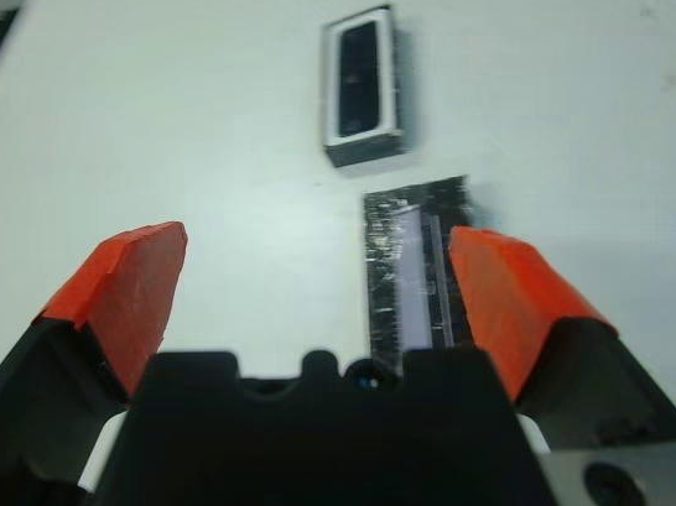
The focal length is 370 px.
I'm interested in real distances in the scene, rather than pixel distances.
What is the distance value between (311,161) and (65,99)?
0.324 m

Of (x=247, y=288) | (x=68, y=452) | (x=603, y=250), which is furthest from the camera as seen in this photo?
(x=247, y=288)

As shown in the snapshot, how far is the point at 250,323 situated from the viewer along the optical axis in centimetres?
23.0

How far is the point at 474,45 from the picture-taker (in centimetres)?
25.0

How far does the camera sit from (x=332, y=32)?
0.266 meters

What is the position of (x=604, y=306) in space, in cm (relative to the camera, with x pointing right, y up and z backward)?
(12.1, -2.4, -17.4)

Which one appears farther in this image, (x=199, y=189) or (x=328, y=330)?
(x=199, y=189)

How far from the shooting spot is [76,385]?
73 mm

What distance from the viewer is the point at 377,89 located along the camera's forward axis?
0.236m

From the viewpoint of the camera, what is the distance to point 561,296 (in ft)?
0.262

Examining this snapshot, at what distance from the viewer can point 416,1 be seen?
280mm

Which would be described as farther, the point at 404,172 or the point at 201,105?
the point at 201,105

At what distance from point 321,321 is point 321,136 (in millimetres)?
116

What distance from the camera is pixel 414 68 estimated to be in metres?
0.257

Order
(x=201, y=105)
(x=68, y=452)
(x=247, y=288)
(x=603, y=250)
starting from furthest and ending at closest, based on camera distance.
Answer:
(x=201, y=105) > (x=247, y=288) > (x=603, y=250) > (x=68, y=452)

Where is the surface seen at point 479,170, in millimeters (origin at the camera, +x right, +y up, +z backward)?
(80, 47, -217)

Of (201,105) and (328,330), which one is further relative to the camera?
(201,105)

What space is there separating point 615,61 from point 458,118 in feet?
0.283

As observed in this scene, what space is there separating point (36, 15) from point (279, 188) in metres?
0.535

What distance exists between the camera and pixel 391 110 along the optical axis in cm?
22.5

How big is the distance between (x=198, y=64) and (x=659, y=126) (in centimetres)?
34.0

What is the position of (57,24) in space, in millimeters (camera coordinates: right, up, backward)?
(-363, 297, -468)

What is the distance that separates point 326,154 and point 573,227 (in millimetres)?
143
